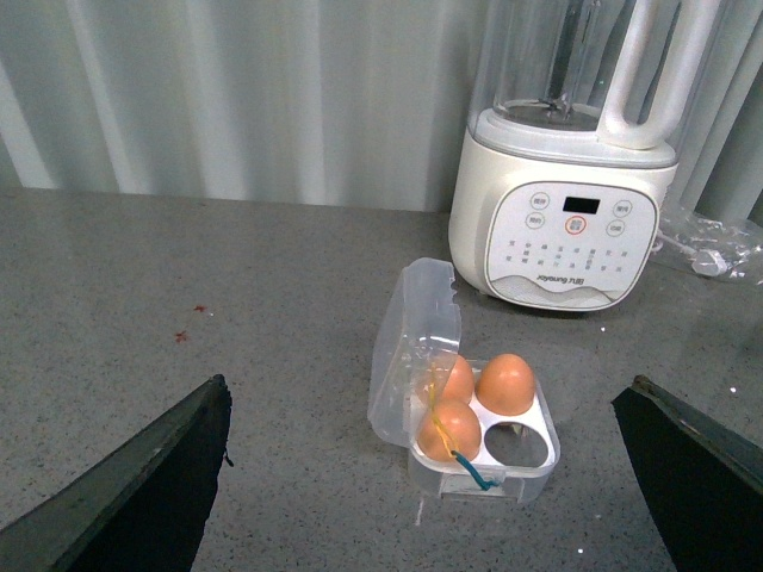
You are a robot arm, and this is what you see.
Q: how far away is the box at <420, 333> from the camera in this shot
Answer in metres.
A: 0.240 m
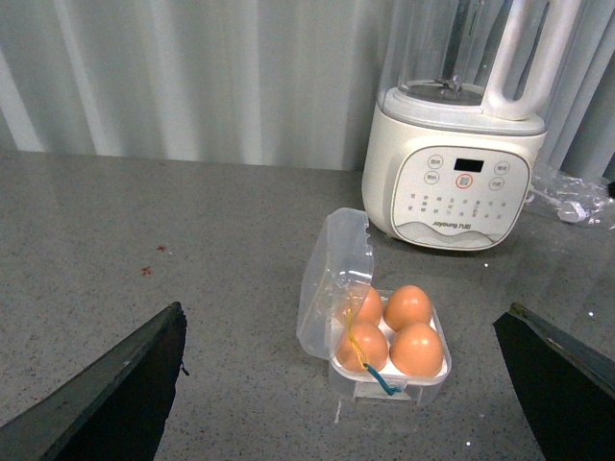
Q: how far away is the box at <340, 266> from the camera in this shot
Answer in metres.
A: 0.243 m
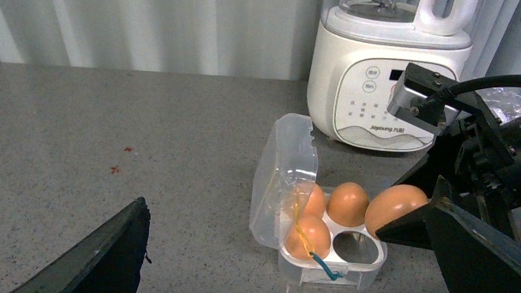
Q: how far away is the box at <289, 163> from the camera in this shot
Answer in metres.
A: 0.238 m
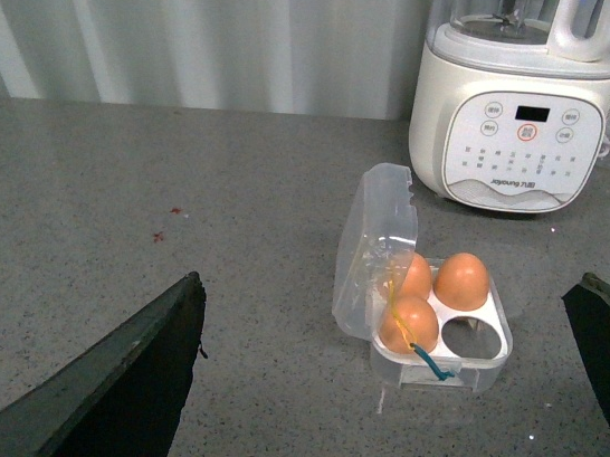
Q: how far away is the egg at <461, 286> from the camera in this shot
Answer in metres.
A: 0.339 m
